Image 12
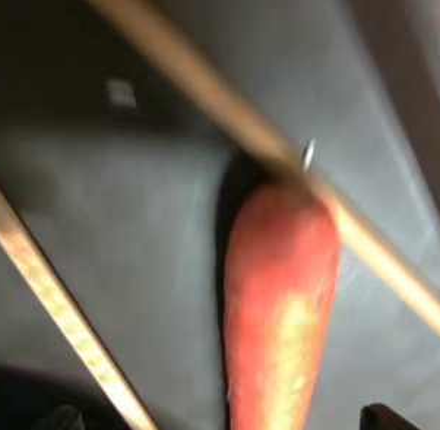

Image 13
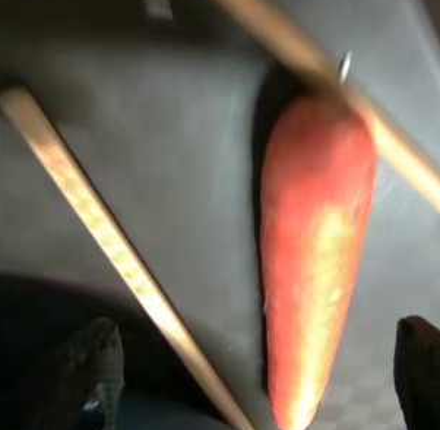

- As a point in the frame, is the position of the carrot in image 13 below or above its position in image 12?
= above
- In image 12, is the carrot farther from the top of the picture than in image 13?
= yes
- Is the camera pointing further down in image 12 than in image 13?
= no
